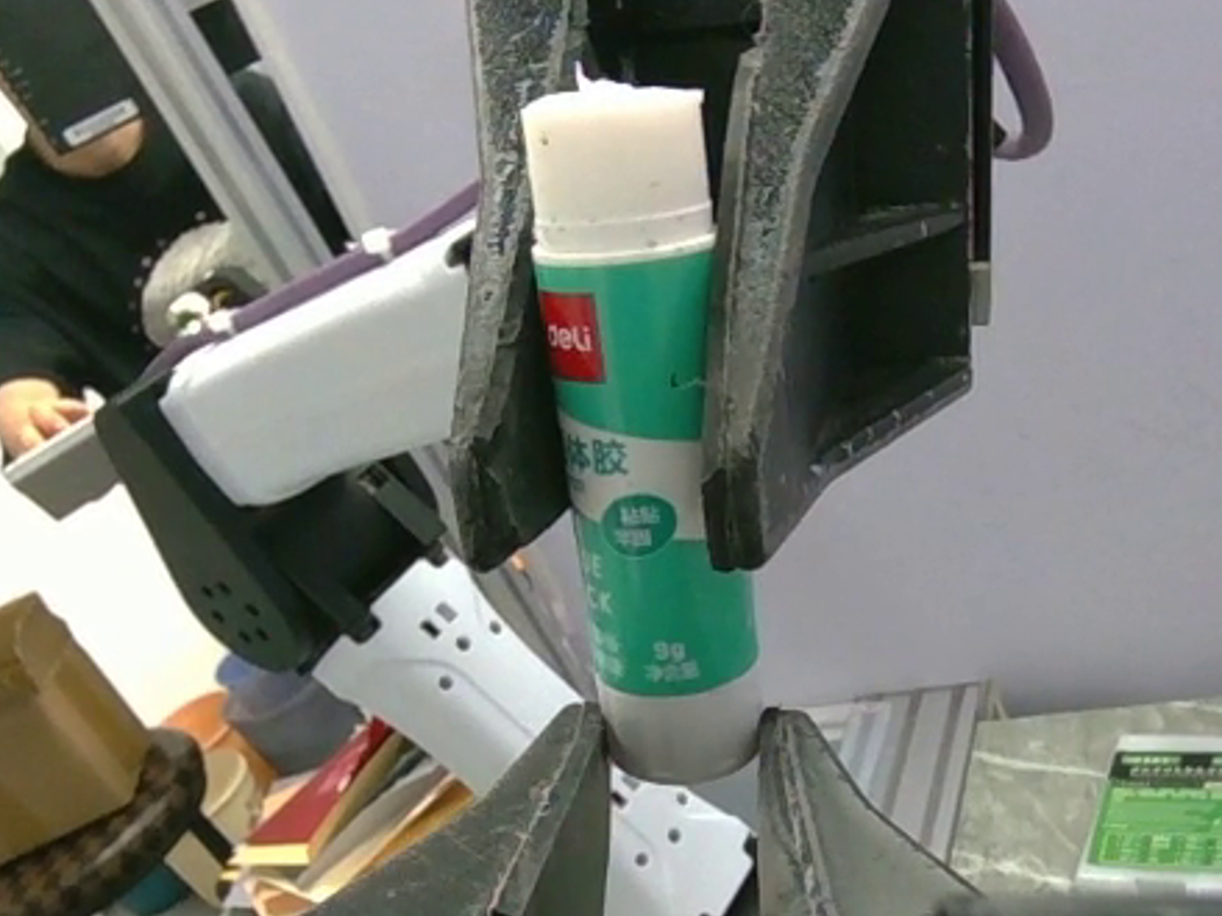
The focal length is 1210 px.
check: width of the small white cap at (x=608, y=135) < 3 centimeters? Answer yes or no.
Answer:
Yes.
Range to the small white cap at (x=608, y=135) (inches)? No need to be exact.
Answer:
About 4 inches.
